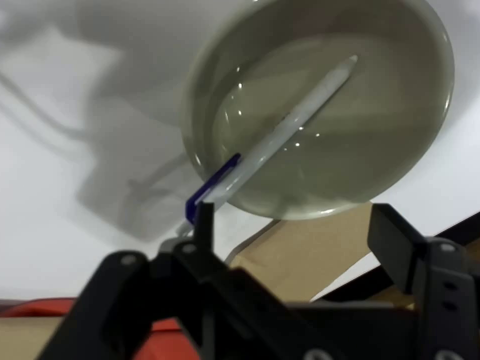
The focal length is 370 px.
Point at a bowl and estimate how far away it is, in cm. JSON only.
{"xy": [286, 39], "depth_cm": 19.8}
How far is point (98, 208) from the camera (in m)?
0.279
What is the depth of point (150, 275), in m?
0.114
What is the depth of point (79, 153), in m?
0.249
